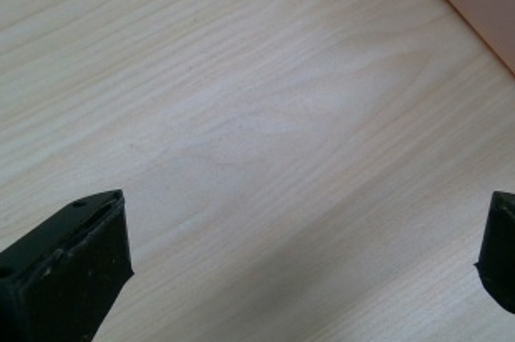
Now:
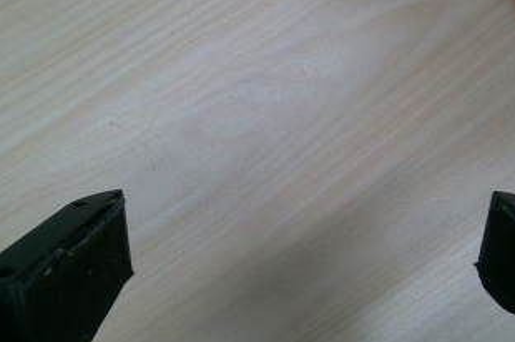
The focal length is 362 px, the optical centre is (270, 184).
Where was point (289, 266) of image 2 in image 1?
[289, 282]
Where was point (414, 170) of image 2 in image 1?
[403, 198]
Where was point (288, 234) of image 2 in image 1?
[288, 253]
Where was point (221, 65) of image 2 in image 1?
[233, 98]
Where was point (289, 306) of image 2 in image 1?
[288, 319]
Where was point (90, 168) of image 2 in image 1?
[109, 185]
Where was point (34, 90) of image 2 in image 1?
[61, 112]
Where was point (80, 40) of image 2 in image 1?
[106, 70]
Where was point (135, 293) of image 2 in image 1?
[145, 302]
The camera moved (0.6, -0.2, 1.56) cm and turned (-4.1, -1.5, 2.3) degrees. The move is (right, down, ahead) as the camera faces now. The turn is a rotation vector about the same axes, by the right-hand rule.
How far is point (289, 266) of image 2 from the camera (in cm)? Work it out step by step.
Same point in image 1: (289, 282)
Lens distortion: small
Without the rotation = (289, 282) rotated by (4.1, 1.5, -2.3) degrees = (301, 254)
Parallax in x = 301 - 289 = 12 px
Pixels from centre = 301 - 270 = 31 px
Depth = (focal length · move right - pixels from centre · move ahead) / parallax = (362 · 0.6 - 31 · 1.56) / 12 = (217.2 - 48.36) / 12 = 168.84 / 12 = 14.1 cm
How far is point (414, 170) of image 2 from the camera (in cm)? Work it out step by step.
Same point in image 1: (403, 198)
Lens distortion: small
Without the rotation = (403, 198) rotated by (4.1, 1.5, -2.3) degrees = (414, 167)
Parallax in y = 167 - 170 = -3 px, too small to triangulate
Depth ≈ 14.3 cm
